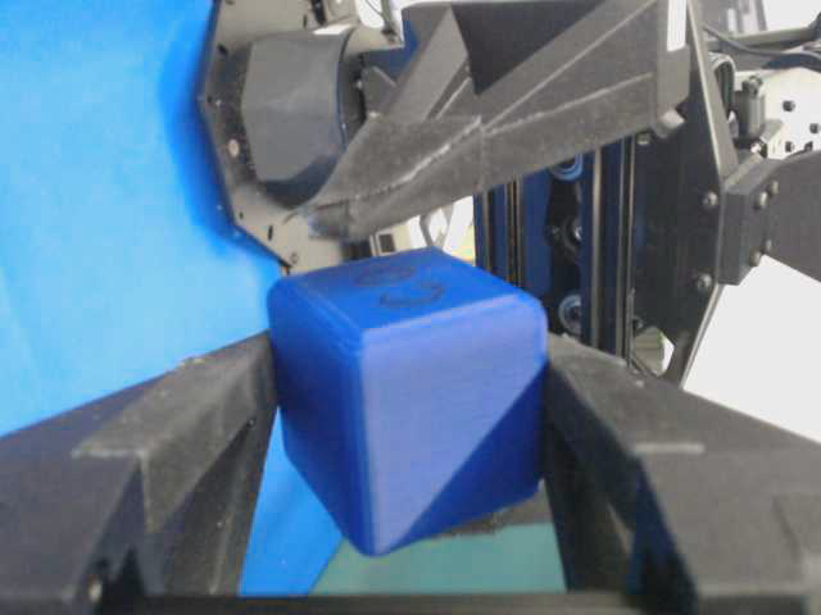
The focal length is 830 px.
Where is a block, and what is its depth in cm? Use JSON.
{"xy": [408, 404], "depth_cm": 13.0}
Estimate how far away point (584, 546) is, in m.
0.129
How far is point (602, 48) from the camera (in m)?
0.158
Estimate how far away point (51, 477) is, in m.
0.088
